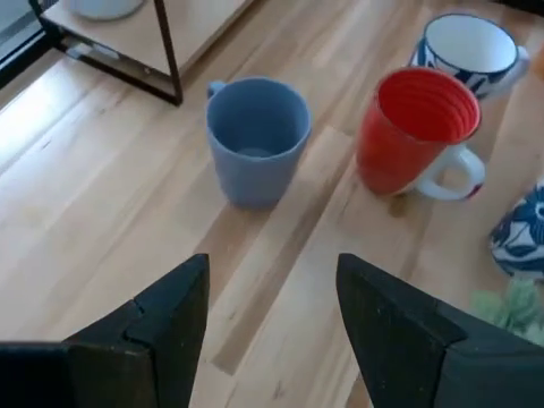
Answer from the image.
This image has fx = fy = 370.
Input: In the camera image, which side of the gripper is the red mug at (422, 117) on: left or right?
(1) right (2) left
Output: 1
Input: Tell me whether the red mug at (422, 117) is left or right of the blue-grey mug at (258, 113) in the image.
(1) left (2) right
Output: 2
Input: Look at the red mug at (422, 117): is the pale blue handle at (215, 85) to its left or its right in the photo?
(1) right (2) left
Output: 2
